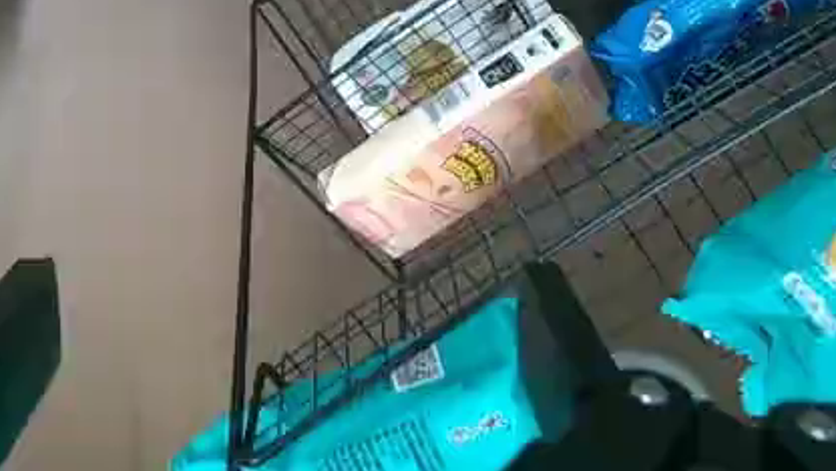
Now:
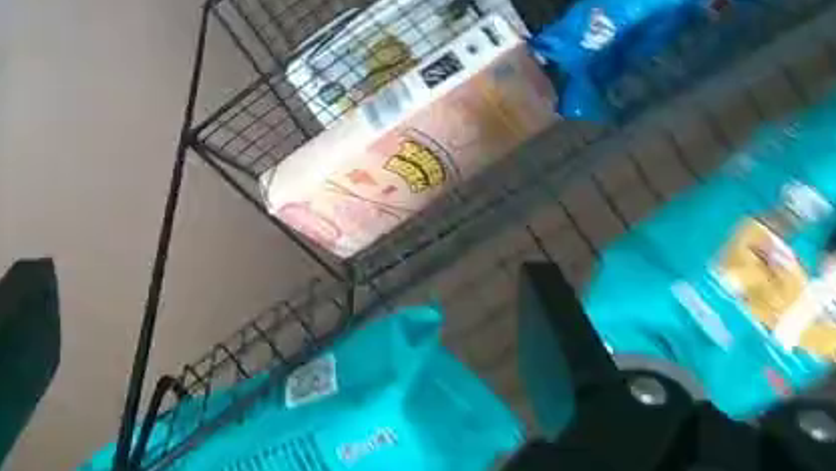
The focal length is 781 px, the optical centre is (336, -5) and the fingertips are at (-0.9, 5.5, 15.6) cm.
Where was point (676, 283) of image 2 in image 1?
[785, 275]
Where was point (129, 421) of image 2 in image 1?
[238, 404]
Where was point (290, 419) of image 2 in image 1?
[400, 403]
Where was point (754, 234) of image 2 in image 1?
out of view
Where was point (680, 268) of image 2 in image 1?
[788, 260]
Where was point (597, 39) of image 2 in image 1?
[655, 42]
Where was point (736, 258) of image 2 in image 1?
out of view
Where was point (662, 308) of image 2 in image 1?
[770, 299]
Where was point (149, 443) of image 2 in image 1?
[259, 426]
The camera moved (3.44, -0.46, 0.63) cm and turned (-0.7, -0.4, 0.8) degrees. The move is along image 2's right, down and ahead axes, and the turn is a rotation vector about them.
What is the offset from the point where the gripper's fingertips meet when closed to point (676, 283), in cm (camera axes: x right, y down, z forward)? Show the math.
Match in image 1: (785, 275)
Lens distortion: small
Corrected for the turn = (785, 275) rotated by (0.7, 0.4, -0.8) degrees = (794, 259)
Disparity in x = 794 − 676 = 118 px
Pixels from centre = 794 − 336 = 458 px
Depth = (focal length × move right − pixels from centre × move ahead) / disparity = (781 × 3.44 − 458 × 0.63) / 118 = (2686.64 − 288.54) / 118 = 2398.1 / 118 = 20.3 cm
Right of the camera = (x − centre x) × depth / focal length = (676 − 336) × 20.3 / 781 = 8.8 cm
Down from the camera = (y − centre y) × depth / focal length = (283 − (-5)) × 20.3 / 781 = 7.5 cm
From the fingertips = (right, down, depth) − fingertips = (8.8, 7.5, 20.3) − (-0.9, 5.5, 15.6) = (9.7, 2.0, 4.7) cm
Between the fingers? no
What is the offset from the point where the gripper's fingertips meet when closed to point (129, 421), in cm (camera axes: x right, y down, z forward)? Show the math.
Match in image 1: (238, 404)
Lens distortion: small
Corrected for the turn = (238, 404) rotated by (0.7, 0.4, -0.8) degrees = (250, 393)
Disparity in x = 250 − 129 = 121 px
Pixels from centre = 250 − 336 = -86 px
Depth = (focal length × move right − pixels from centre × move ahead) / disparity = (781 × 3.44 − (-86) × 0.63) / 121 = (2686.64 − (-54.18)) / 121 = 2740.82 / 121 = 22.7 cm
Right of the camera ≈ -6.0 cm
Down from the camera ≈ 12.6 cm
From the fingertips = (right, down, depth) − fingertips = (-6.0, 12.6, 22.7) − (-0.9, 5.5, 15.6) = (-5.1, 7.1, 7.1) cm
Between the fingers? no
